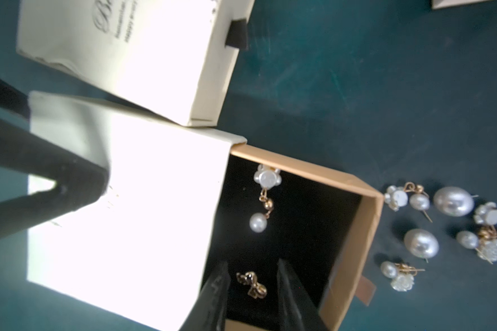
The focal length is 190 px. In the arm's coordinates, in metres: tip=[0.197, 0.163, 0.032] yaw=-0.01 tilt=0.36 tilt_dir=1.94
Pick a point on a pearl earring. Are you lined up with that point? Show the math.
Pearl earring: at (402, 273)
Spot straight below the gripper: (250, 248)
Offset right in the picture ≈ 0.087 m
Offset up in the picture ≈ -0.007 m
Picture right, in the arm's axes = (cos(yaw), sin(yaw)) = (cos(-0.01), sin(-0.01)) = (1.000, -0.010)
Picture up, in the arm's axes = (-sin(yaw), cos(yaw)) = (0.010, 1.000)
Move = offset right × picture right + offset up × picture up = 0.087 × (1.000, -0.010) + (-0.007) × (0.010, 1.000) = (0.087, -0.008) m
New position = tip + move = (0.197, 0.163) + (0.087, -0.008) = (0.284, 0.155) m
Distance to move = √(0.087² + (-0.008)²) = 0.087 m
Lined up (within 0.02 m)? 0.087 ≥ 0.02, so no
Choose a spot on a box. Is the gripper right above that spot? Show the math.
Box: at (148, 50)
Spot straight below the gripper: (250, 248)
Offset right in the picture ≈ -0.038 m
Offset up in the picture ≈ 0.096 m
Picture right, in the arm's axes = (cos(yaw), sin(yaw)) = (cos(-0.01), sin(-0.01)) = (1.000, -0.010)
Picture up, in the arm's axes = (-sin(yaw), cos(yaw)) = (0.010, 1.000)
Move = offset right × picture right + offset up × picture up = -0.038 × (1.000, -0.010) + 0.096 × (0.010, 1.000) = (-0.037, 0.096) m
New position = tip + move = (0.197, 0.163) + (-0.037, 0.096) = (0.160, 0.259) m
Distance to move = √((-0.037)² + 0.096²) = 0.103 m
Lined up (within 0.02 m)? 0.103 ≥ 0.02, so no
